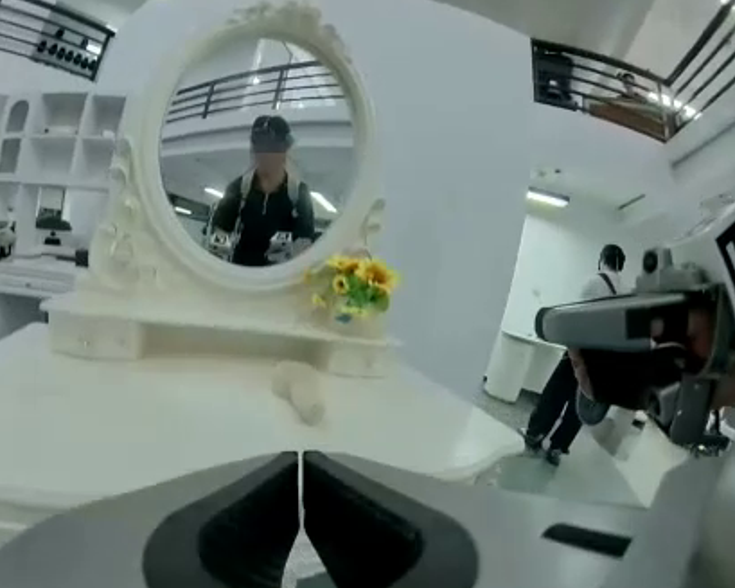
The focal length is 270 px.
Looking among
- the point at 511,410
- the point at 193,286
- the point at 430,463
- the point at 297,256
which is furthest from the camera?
the point at 511,410

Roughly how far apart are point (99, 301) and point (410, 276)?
2.740 ft

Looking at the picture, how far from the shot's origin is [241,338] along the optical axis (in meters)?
0.502

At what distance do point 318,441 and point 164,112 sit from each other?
0.668m

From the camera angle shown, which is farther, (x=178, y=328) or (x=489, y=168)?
(x=489, y=168)

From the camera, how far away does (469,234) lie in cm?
89.9

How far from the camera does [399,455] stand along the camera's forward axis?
0.335 metres

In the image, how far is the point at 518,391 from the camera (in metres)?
2.948

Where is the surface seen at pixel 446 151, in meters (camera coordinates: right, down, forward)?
(0.276, -0.471, 0.888)

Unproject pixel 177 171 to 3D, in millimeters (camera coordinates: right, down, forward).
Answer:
(-376, -268, 454)

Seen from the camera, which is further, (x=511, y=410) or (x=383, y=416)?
(x=511, y=410)

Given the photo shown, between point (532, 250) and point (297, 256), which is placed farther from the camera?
point (532, 250)

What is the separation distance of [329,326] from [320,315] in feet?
0.103

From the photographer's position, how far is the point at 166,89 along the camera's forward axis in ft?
1.288

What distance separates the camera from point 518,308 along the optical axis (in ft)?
11.089

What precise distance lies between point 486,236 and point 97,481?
41.35 inches

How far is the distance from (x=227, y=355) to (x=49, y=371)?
1.085 feet

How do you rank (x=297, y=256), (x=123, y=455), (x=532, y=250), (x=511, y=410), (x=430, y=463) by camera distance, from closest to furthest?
(x=123, y=455), (x=430, y=463), (x=297, y=256), (x=511, y=410), (x=532, y=250)

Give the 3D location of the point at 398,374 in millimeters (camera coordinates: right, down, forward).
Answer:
(80, 197, 663)

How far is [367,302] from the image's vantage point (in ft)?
1.819

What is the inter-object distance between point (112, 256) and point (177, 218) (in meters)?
0.152

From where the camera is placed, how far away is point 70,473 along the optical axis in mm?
119

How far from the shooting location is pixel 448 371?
92.2 centimetres
